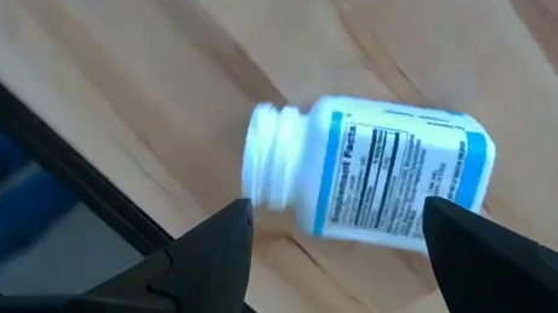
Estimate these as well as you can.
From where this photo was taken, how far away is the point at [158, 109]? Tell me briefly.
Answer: Looking through the camera, the point at [158, 109] is about 17.8 cm away.
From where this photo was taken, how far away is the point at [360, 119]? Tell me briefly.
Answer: Looking through the camera, the point at [360, 119] is about 13.2 cm away.
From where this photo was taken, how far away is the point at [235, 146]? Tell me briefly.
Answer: Looking through the camera, the point at [235, 146] is about 18.0 cm away.
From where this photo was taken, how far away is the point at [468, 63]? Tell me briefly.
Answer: Looking through the camera, the point at [468, 63] is about 14.9 cm away.
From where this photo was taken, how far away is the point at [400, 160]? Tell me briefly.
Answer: Looking through the camera, the point at [400, 160] is about 13.2 cm away.
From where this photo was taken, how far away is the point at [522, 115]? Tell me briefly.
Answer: Looking through the camera, the point at [522, 115] is about 15.4 cm away.
